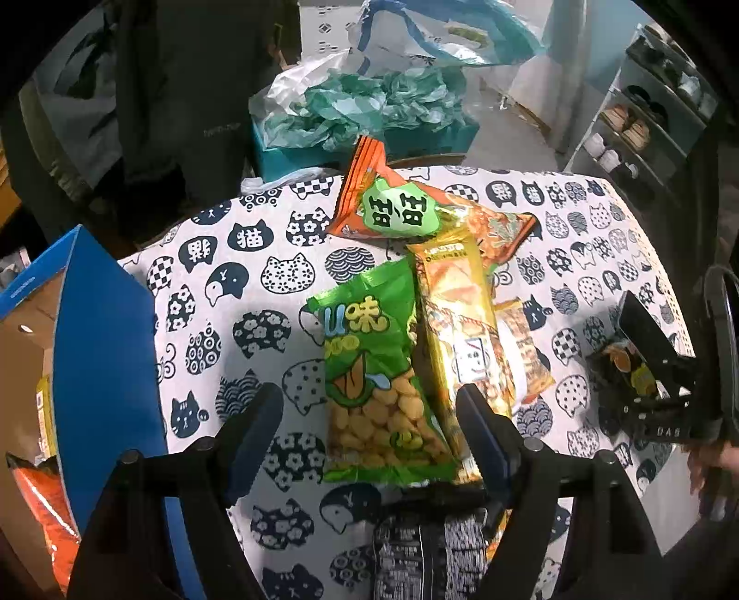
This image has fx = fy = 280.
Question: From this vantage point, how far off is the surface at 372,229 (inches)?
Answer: Approx. 8.2in

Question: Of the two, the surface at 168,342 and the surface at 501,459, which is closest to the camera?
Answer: The surface at 501,459

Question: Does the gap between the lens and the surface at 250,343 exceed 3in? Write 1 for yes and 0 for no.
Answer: 1

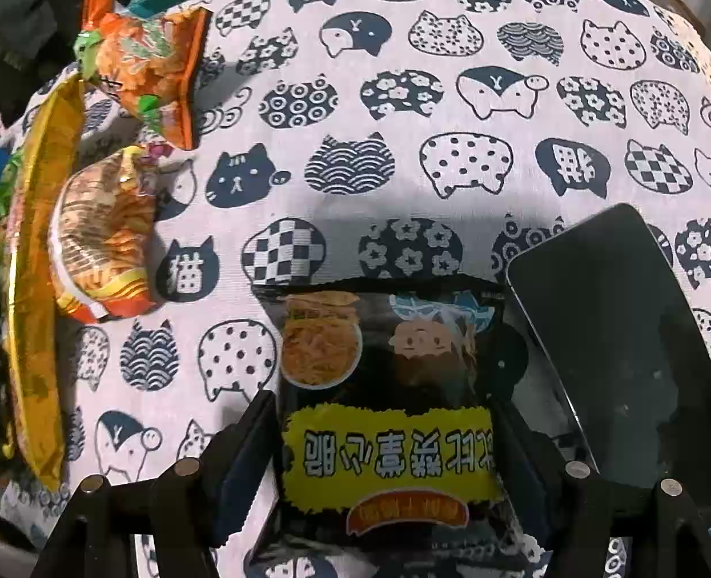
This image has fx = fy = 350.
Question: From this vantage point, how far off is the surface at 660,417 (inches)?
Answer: Approx. 3.6in

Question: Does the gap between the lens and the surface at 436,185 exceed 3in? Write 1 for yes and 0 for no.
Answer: 1

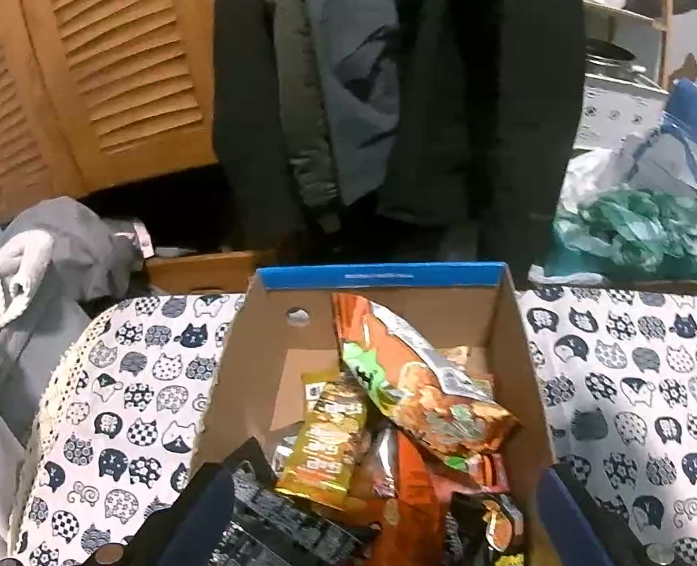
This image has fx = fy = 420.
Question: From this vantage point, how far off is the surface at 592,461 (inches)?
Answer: Approx. 11.3in

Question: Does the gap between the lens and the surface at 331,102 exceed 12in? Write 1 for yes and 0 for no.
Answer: 1

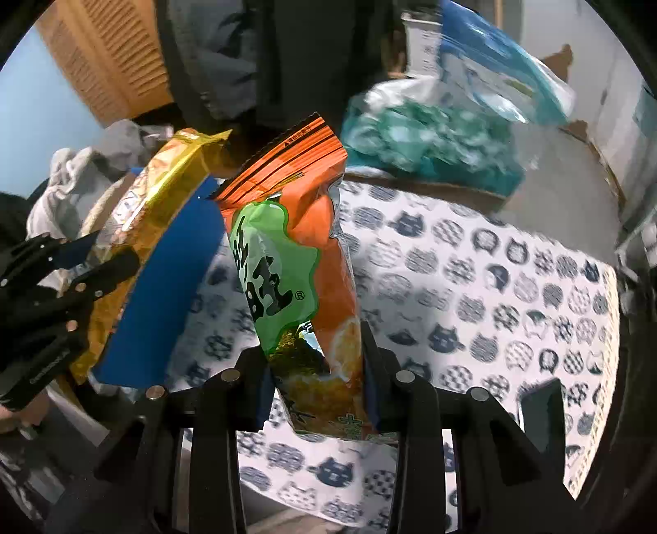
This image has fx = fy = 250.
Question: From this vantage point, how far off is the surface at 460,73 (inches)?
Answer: Approx. 9.9in

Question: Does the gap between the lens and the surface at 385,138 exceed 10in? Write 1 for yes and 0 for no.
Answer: 1

